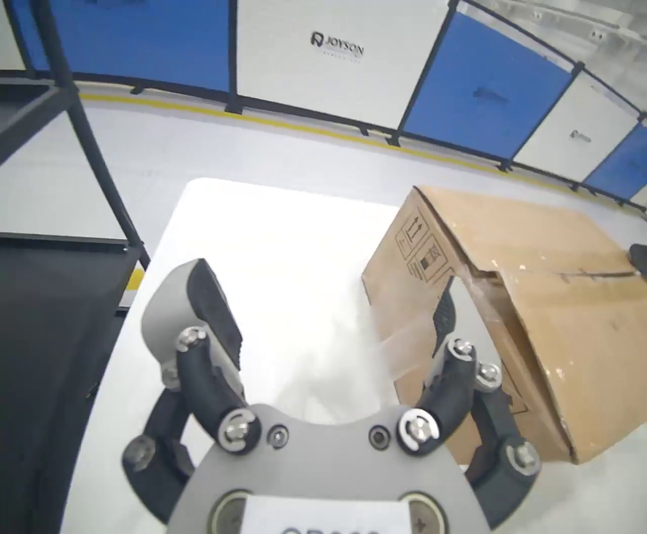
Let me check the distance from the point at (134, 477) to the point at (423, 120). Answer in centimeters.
around 278.5 cm
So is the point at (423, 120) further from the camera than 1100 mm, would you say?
yes
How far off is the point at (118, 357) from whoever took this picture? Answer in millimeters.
around 227 mm
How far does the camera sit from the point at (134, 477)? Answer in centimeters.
around 5.7 cm
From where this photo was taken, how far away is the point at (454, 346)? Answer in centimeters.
around 8.1 cm
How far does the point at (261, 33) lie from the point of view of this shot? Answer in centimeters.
around 163.1 cm
